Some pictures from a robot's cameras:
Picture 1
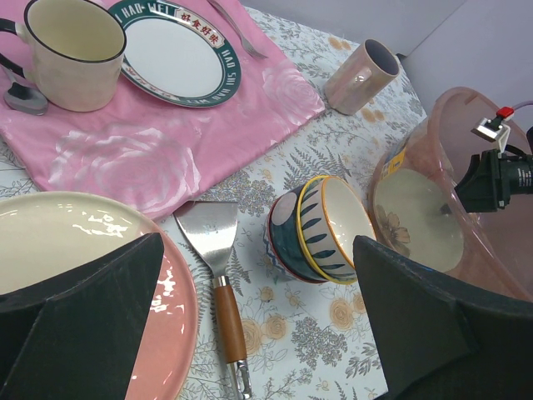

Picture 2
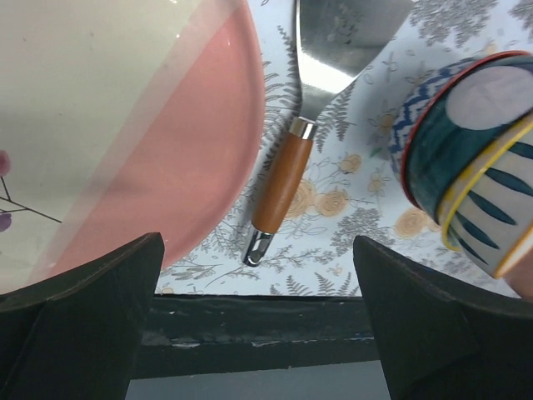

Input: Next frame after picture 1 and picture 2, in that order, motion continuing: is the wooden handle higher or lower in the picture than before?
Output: higher
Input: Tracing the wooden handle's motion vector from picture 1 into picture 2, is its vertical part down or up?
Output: up
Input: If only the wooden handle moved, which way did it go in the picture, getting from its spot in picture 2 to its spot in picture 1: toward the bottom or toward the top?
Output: toward the bottom
